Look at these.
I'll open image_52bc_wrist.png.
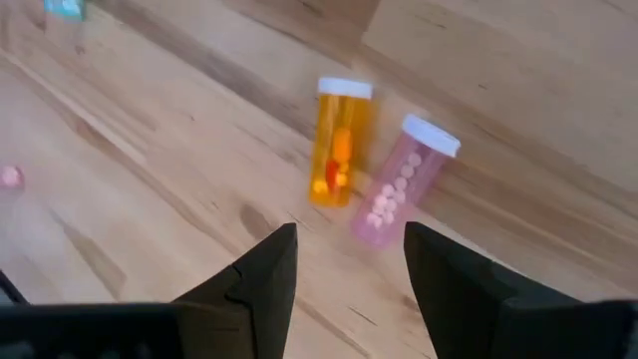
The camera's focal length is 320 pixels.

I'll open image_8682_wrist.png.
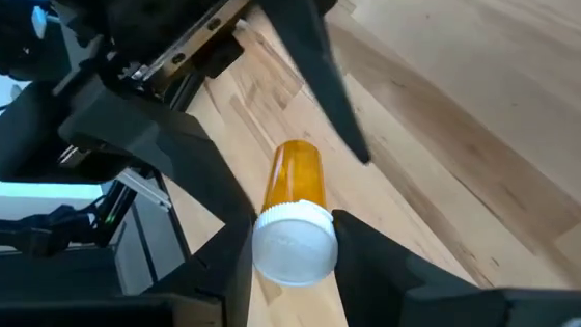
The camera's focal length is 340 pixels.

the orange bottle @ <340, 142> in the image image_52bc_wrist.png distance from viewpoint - 16.7cm
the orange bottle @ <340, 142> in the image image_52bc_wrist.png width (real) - 2.9cm
